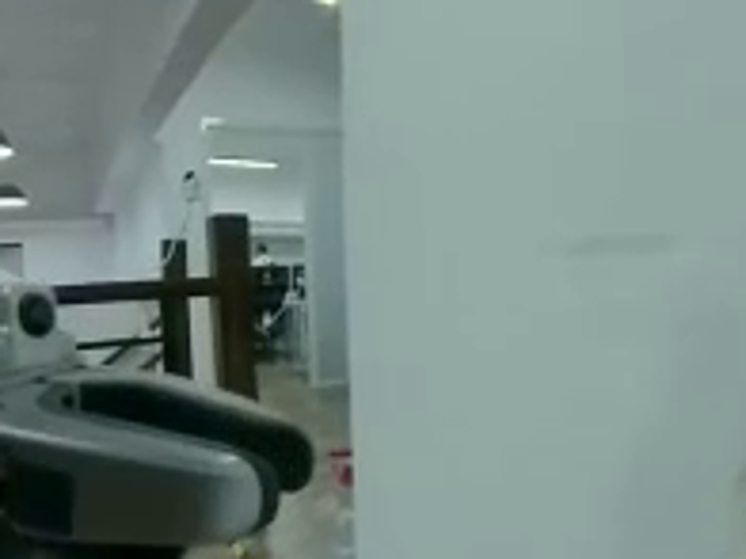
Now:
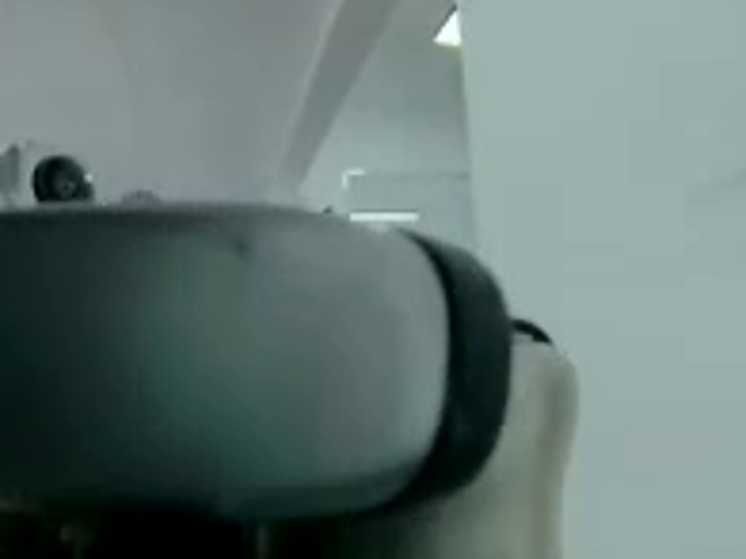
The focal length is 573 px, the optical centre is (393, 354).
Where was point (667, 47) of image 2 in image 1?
[542, 111]
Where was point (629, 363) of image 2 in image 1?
[482, 387]
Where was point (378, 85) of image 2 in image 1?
[249, 36]
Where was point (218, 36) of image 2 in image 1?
out of view
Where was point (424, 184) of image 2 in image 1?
[287, 138]
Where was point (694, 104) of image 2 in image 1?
[559, 172]
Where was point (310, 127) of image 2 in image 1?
[175, 80]
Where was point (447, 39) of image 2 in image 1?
out of view
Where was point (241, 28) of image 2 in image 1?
out of view
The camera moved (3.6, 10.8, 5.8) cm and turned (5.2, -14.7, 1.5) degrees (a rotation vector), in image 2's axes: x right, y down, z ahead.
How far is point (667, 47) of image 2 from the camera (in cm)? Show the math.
Match in image 1: (542, 111)
Lens distortion: too large to triangulate
Depth: about 61.8 cm
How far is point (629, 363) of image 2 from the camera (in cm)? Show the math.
Match in image 1: (482, 387)
Lens distortion: too large to triangulate
Depth: about 74.6 cm
